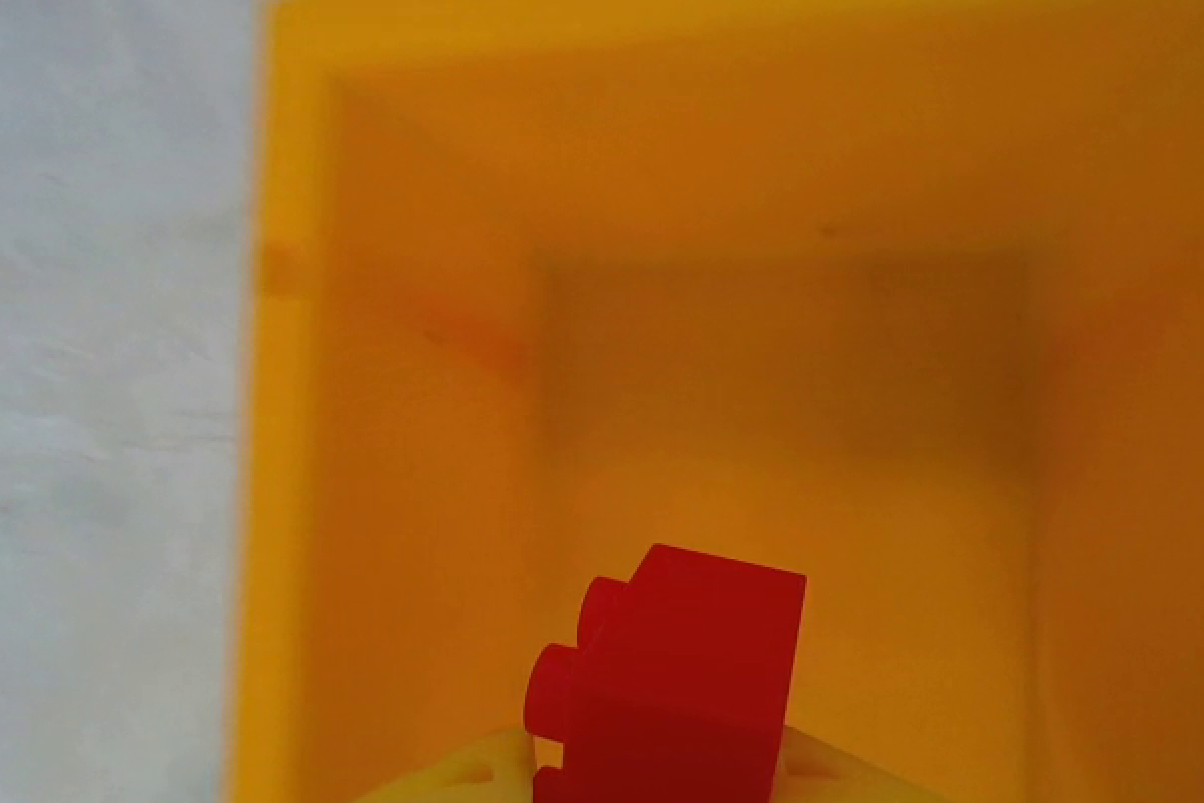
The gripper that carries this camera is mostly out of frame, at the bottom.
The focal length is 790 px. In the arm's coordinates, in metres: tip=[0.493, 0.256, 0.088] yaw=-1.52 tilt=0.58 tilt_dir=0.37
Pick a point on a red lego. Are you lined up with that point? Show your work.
Red lego: at (665, 708)
Going straight down, the gripper lands at: (640, 778)
Gap right in the image: about 0.008 m
Gap up in the image: about 0.014 m
Image right, in the arm's axes = (cos(yaw), sin(yaw)) = (cos(-1.52), sin(-1.52)) = (0.051, -0.999)
Image up, in the arm's axes = (-sin(yaw), cos(yaw)) = (0.999, 0.051)
Move = gap right * image right + gap up * image up = 0.008 * (0.051, -0.999) + 0.014 * (0.999, 0.051) = (0.014, -0.007) m
New position = tip + move = (0.493, 0.256) + (0.014, -0.007) = (0.507, 0.249) m
Distance to move = sqrt(0.014^2 + (-0.007)^2) = 0.016 m
Lined up (within 0.02 m)? 0.016 < 0.02, so yes
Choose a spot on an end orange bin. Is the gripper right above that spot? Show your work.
End orange bin: at (873, 298)
Going straight down, the gripper lands at: (640, 778)
Gap right in the image: about 0.035 m
Gap up in the image: about 0.074 m
Image right, in the arm's axes = (cos(yaw), sin(yaw)) = (cos(-1.52), sin(-1.52)) = (0.051, -0.999)
Image up, in the arm's axes = (-sin(yaw), cos(yaw)) = (0.999, 0.051)
Move = gap right * image right + gap up * image up = 0.035 * (0.051, -0.999) + 0.074 * (0.999, 0.051) = (0.076, -0.031) m
New position = tip + move = (0.493, 0.256) + (0.076, -0.031) = (0.569, 0.225) m
Distance to move = sqrt(0.076^2 + (-0.031)^2) = 0.082 m
Lined up (within 0.02 m)? 0.082 >= 0.02, so no
